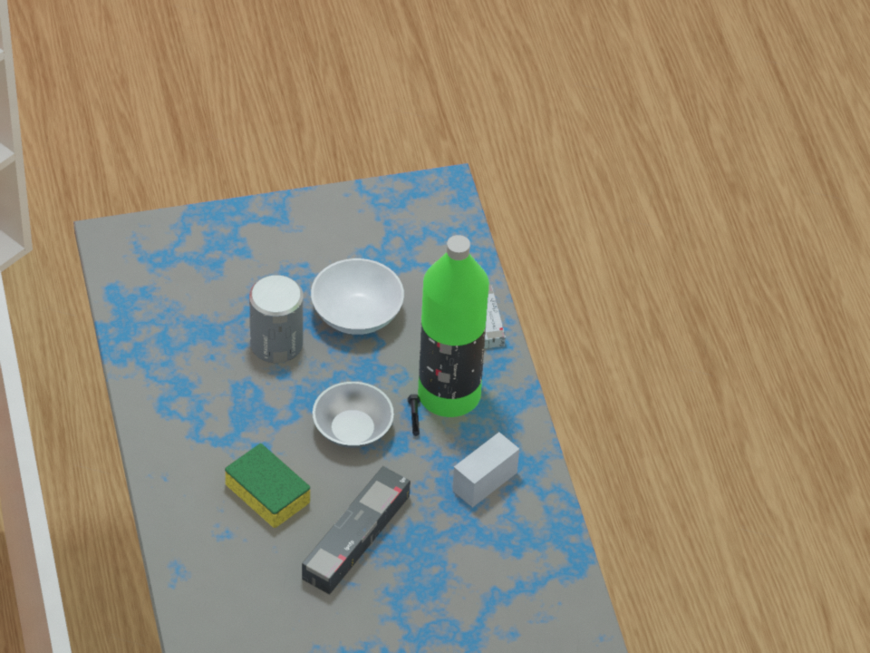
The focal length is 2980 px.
(1) Estimate the camera's range to point (639, 510). A rough figure will do. Tell me briefly.
Solution: The camera sees point (639, 510) at a depth of 16 ft.
(2) how far away is the bottle at (453, 332) from the camera in this shot
A rough figure will do. Use a full sentence.
Solution: The image puts the bottle at (453, 332) at a depth of 13 ft.
(3) Assess if the sponge at (267, 485) is at a larger distance from the camera than point (626, 555). (Y/N)
Solution: N
(4) Kindly provide the distance between the bottle at (453, 332) and the sponge at (267, 485). A rough figure will do. Use a full sentence.
Solution: The vector from the bottle at (453, 332) to the sponge at (267, 485) has a length of 1 ft.
(5) Depth of point (581, 9) from the viewer? A rough figure will do. Tell me briefly.
Solution: From the lens, point (581, 9) is about 19 ft away.
(6) Find the distance between the bowl at (352, 414) and the camera. A rough figure will do. Use a full sentence.
Solution: From the lens, the bowl at (352, 414) is about 14 ft away.
(7) How far apart are point (626, 555) and the bowl at (352, 414) in real space, point to point? A rough figure will do. Use a full sentence.
Solution: The straight-line distance between point (626, 555) and the bowl at (352, 414) is 3 ft.
(8) Estimate depth: the block at (486, 469). A rough figure will do. Use a full sentence.
Solution: From where the picture was taken, the block at (486, 469) is about 13 ft away.
